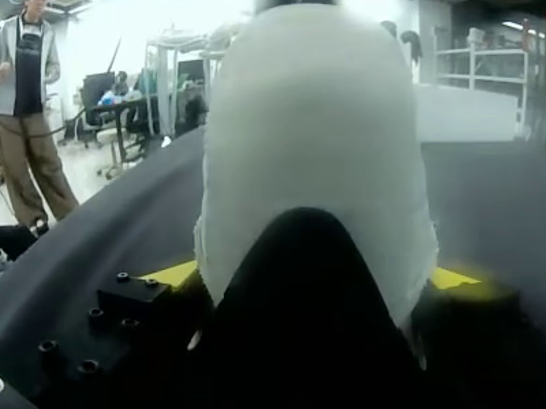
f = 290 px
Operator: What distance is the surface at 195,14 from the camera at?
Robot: 3.58 metres or so.
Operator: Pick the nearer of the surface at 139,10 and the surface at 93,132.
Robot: The surface at 139,10 is closer to the camera.
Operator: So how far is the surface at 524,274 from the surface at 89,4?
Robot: About 5.95 metres, straight-line.
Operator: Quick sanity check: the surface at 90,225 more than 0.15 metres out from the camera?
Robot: yes
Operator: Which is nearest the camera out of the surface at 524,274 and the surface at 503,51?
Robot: The surface at 524,274 is the nearer one.
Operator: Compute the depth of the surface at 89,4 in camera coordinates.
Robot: Depth: 3.44 metres.
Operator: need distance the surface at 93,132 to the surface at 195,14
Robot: It's about 2.67 metres.
